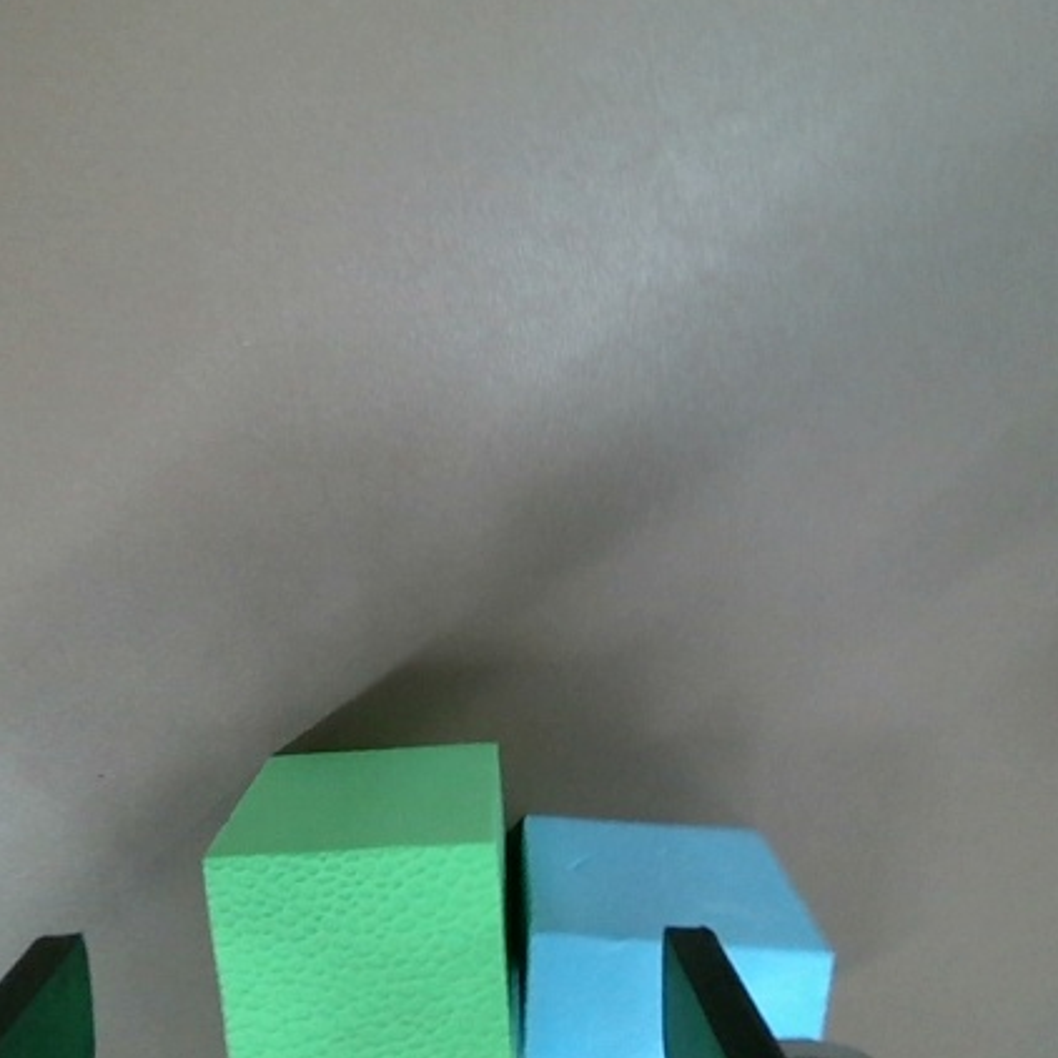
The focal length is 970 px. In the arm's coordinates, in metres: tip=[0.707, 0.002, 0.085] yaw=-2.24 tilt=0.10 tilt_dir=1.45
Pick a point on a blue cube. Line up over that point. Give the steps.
Blue cube: at (605, 881)
Going straight down, the gripper lands at: (399, 868)
Error right in the picture ≈ 0.043 m
Error up in the picture ≈ -0.016 m
Picture right, in the arm's axes = (cos(yaw), sin(yaw)) = (cos(-2.24), sin(-2.24)) = (-0.620, -0.784)
Picture up, in the arm's axes = (-sin(yaw), cos(yaw)) = (0.784, -0.620)
Move = error right × picture right + error up × picture up = 0.043 × (-0.620, -0.784) + (-0.016) × (0.784, -0.620) = (-0.039, -0.024) m
New position = tip + move = (0.707, 0.002) + (-0.039, -0.024) = (0.668, -0.022) m
Distance to move = √((-0.039)² + (-0.024)²) = 0.046 m
Lined up before the move (within 0.02 m)? 0.046 ≥ 0.02, so no
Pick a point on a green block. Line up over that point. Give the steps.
Green block: at (354, 866)
Going straight down, the gripper lands at: (399, 868)
Error right in the picture ≈ -0.009 m
Error up in the picture ≈ 0.000 m
Picture right, in the arm's axes = (cos(yaw), sin(yaw)) = (cos(-2.24), sin(-2.24)) = (-0.620, -0.784)
Picture up, in the arm's axes = (-sin(yaw), cos(yaw)) = (0.784, -0.620)
Move = error right × picture right + error up × picture up = -0.009 × (-0.620, -0.784) + 0.000 × (0.784, -0.620) = (0.006, 0.007) m
New position = tip + move = (0.707, 0.002) + (0.006, 0.007) = (0.713, 0.009) m
Distance to move = √(0.006² + 0.007²) = 0.009 m
Lined up before the move (within 0.02 m)? 0.009 < 0.02, so yes
